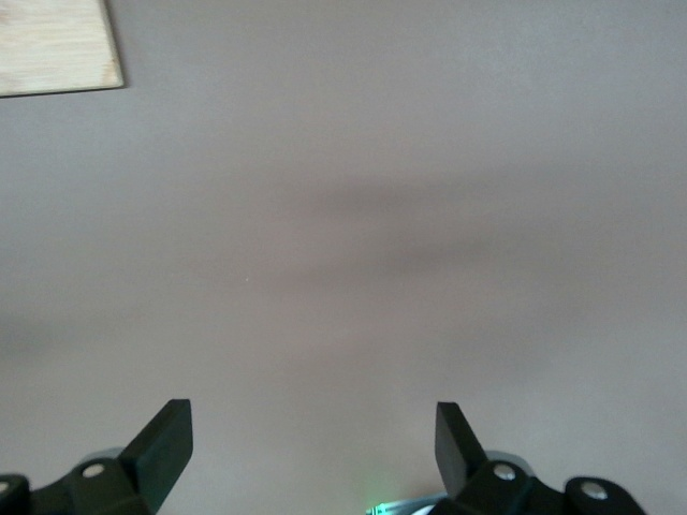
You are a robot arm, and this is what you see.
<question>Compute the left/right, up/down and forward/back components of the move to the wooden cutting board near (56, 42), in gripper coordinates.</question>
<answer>left 260 millimetres; up 236 millimetres; forward 255 millimetres</answer>
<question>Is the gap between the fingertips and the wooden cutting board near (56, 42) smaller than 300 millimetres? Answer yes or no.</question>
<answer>no</answer>
